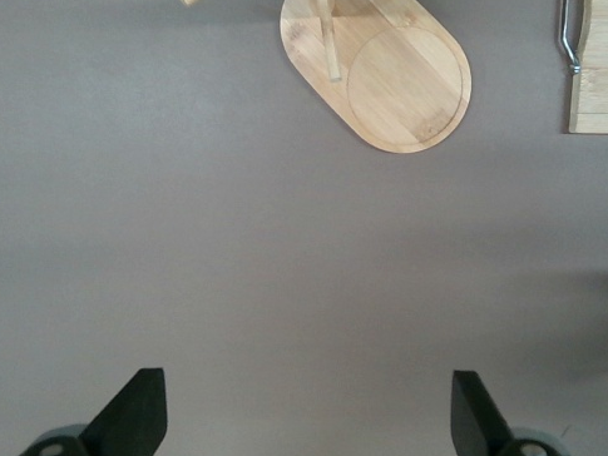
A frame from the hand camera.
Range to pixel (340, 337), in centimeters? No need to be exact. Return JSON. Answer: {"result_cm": 56}
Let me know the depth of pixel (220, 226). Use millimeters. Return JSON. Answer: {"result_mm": 545}
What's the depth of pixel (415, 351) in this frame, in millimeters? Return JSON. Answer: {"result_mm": 563}
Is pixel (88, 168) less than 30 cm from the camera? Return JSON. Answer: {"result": false}
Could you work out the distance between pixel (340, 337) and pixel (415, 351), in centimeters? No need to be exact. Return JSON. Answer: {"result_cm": 9}
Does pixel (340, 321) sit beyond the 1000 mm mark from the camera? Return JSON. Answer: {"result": false}
